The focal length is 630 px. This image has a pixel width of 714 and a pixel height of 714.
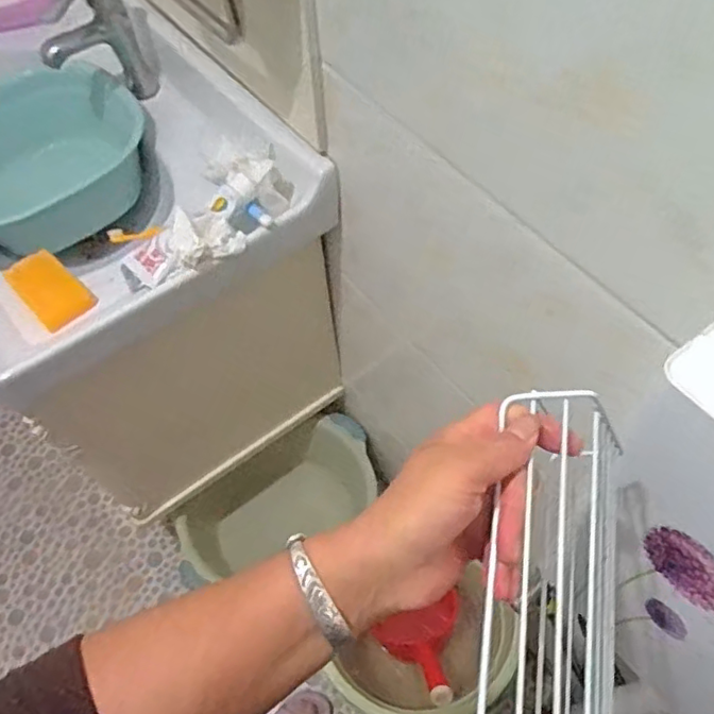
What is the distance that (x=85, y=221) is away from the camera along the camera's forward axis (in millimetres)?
941

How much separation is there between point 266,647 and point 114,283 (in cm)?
62.7

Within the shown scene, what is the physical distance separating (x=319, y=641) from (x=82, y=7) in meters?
0.887

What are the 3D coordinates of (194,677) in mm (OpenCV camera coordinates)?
(-74, 147, 273)

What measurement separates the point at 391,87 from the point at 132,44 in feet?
1.565

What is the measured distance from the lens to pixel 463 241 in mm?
695

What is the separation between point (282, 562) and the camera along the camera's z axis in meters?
0.295

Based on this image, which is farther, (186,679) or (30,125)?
(30,125)

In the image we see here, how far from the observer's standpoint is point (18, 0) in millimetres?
1128

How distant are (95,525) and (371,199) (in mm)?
910

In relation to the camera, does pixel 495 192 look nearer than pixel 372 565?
No

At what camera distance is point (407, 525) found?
0.286 metres

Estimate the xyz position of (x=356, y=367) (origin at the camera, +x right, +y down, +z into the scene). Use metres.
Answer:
(0.000, 0.028, 1.180)

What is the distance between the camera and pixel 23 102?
101.0cm

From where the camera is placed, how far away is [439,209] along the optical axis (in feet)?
2.323

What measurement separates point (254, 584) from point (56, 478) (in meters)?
1.224

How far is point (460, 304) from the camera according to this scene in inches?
29.79

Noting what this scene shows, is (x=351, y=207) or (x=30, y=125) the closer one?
(x=351, y=207)

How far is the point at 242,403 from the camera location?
3.485 ft

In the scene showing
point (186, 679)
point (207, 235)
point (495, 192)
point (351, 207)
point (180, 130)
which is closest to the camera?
point (186, 679)

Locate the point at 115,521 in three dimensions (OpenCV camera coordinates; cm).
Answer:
(-49.5, 34.4, 128.0)

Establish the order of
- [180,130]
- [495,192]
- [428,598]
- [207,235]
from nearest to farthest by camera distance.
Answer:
[428,598]
[495,192]
[207,235]
[180,130]

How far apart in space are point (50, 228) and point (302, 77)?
418 mm
